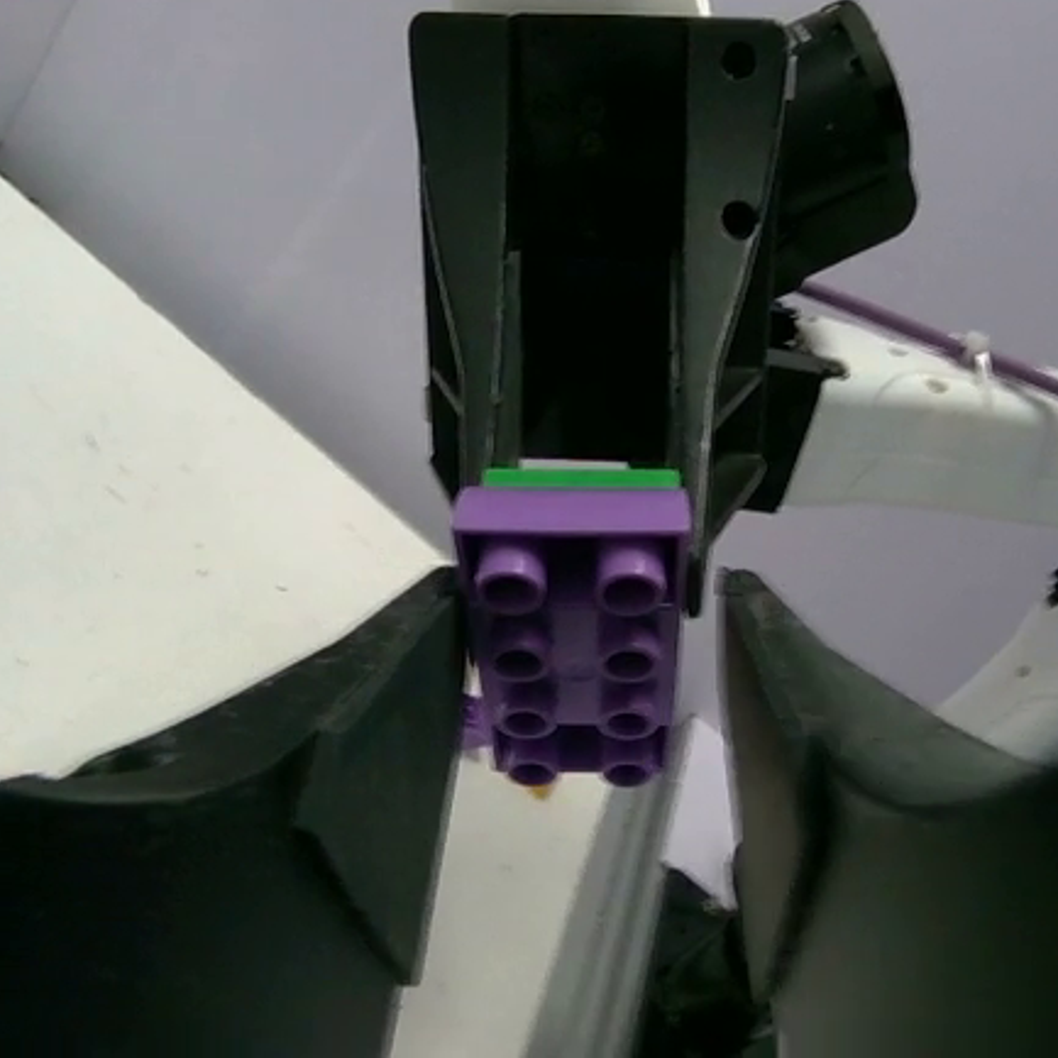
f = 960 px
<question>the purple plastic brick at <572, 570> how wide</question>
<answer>About 29 mm.</answer>
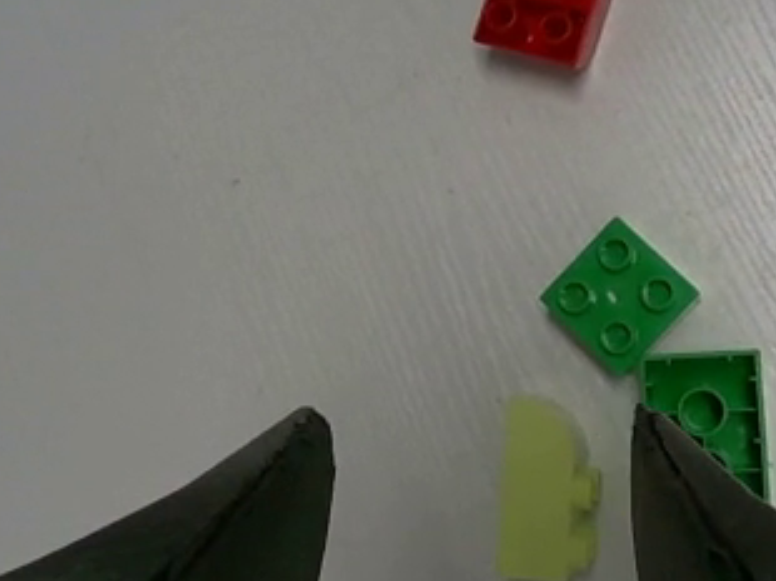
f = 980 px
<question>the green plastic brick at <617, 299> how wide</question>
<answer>About 31 mm.</answer>
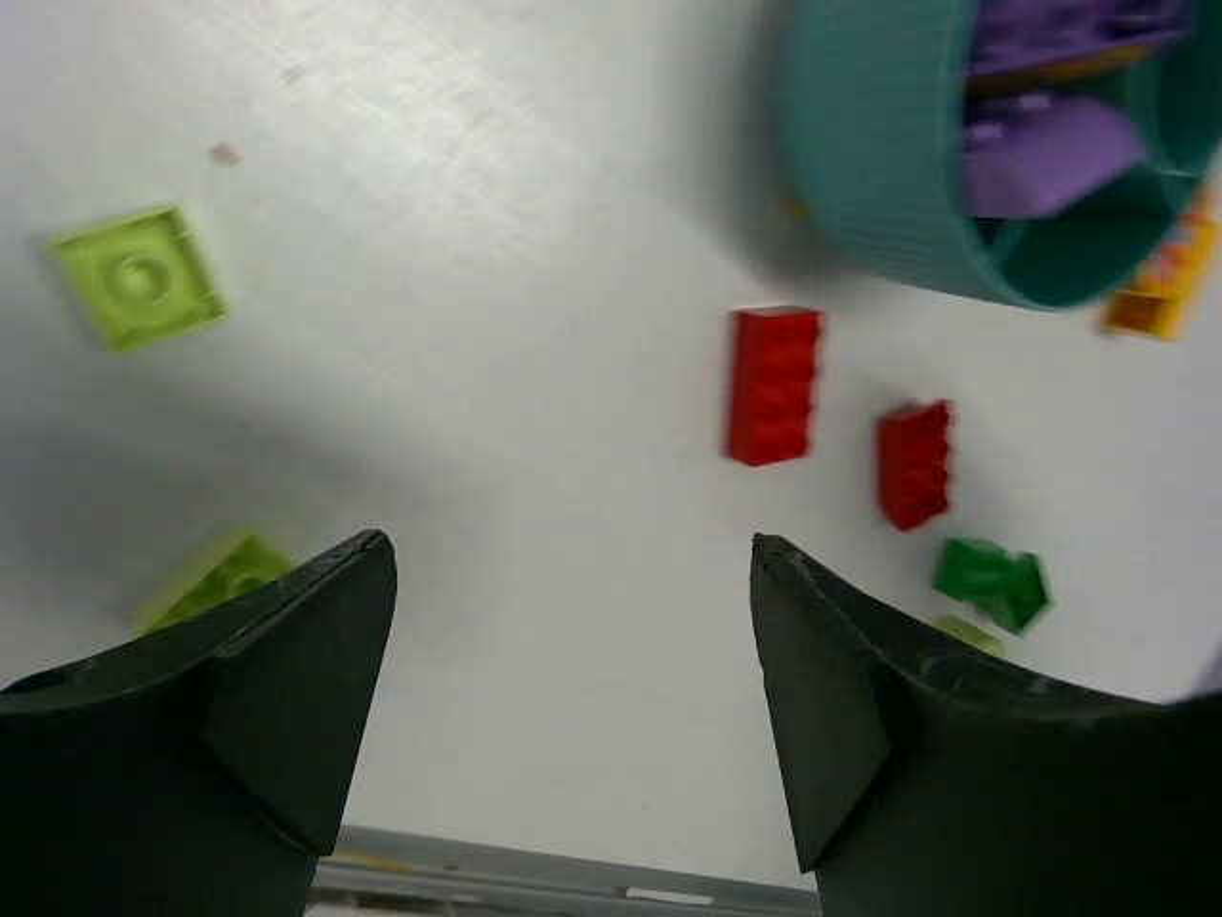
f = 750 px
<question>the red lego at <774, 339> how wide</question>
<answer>About 33 mm.</answer>
